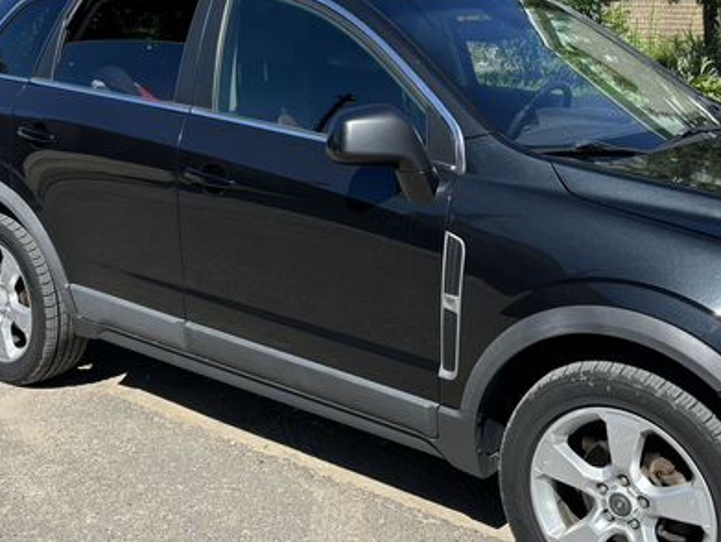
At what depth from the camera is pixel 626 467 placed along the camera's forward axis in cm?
282

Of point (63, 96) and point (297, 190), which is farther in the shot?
point (63, 96)

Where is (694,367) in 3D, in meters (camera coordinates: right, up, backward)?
(0.83, -0.24, -2.60)

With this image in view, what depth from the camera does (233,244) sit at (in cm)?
364

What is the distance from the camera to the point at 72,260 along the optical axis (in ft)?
14.1

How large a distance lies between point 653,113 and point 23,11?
275 cm

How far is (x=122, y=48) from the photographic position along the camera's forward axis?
13.7ft

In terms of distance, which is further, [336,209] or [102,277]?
[102,277]

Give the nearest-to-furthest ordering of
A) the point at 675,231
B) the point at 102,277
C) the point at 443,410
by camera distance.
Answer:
the point at 675,231
the point at 443,410
the point at 102,277

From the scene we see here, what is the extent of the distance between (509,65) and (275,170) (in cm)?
90

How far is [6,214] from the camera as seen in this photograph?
4559 mm

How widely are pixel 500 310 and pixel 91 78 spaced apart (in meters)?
2.12

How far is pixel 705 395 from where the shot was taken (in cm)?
269

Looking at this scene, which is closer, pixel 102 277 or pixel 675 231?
pixel 675 231

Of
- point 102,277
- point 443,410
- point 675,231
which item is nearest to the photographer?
point 675,231

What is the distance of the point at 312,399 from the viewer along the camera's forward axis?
3582 millimetres

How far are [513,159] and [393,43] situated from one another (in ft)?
1.97

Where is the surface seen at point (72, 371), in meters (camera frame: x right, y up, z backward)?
(-1.28, -0.44, -4.89)

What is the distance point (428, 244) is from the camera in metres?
3.10

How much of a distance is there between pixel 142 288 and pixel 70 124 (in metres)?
0.72

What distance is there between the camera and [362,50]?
134 inches

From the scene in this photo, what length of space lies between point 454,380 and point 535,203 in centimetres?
59

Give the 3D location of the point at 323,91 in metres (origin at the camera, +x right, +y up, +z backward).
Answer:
(-0.12, 0.60, -3.52)
